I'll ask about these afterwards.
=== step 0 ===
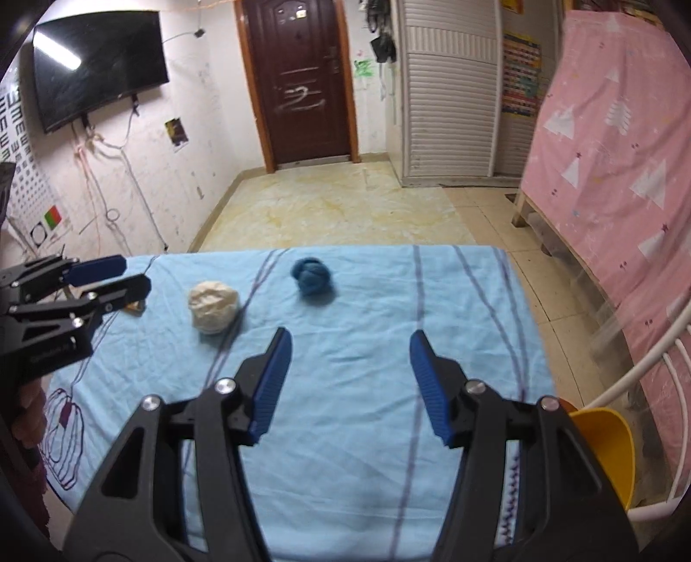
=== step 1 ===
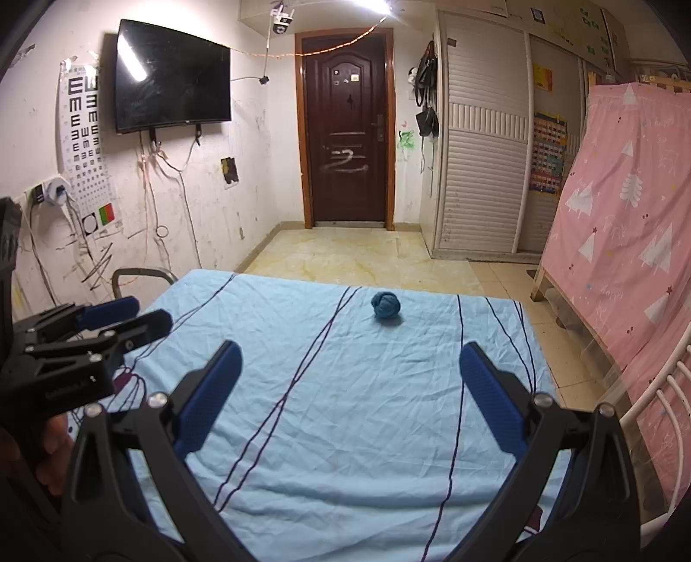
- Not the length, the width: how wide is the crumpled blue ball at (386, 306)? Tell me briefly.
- roughly 3.2 centimetres
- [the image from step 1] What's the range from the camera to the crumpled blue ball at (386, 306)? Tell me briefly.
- Estimated at 32.5 centimetres.
